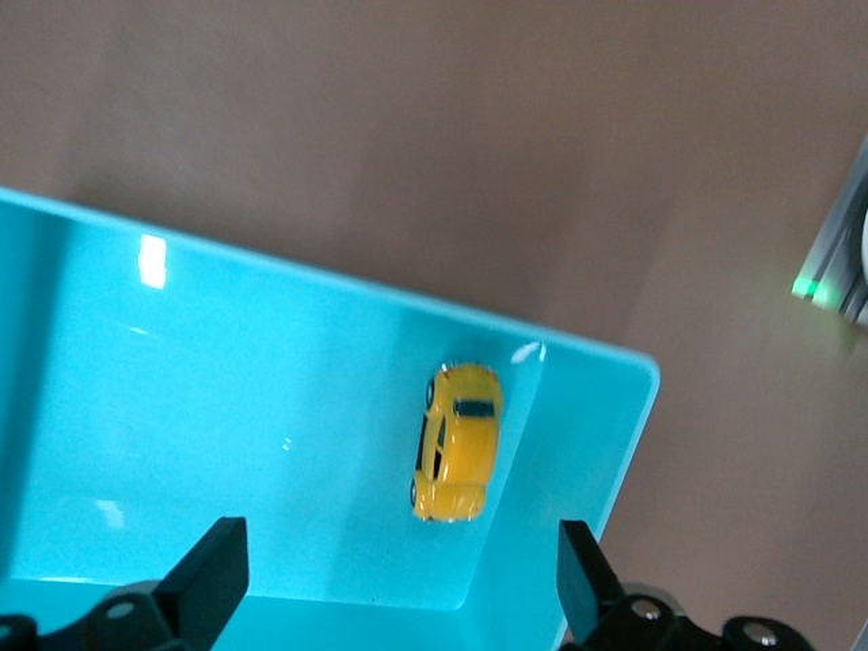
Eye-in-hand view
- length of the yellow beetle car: 97 mm.
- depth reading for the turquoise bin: 303 mm.
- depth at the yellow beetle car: 303 mm.
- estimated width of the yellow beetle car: 47 mm.
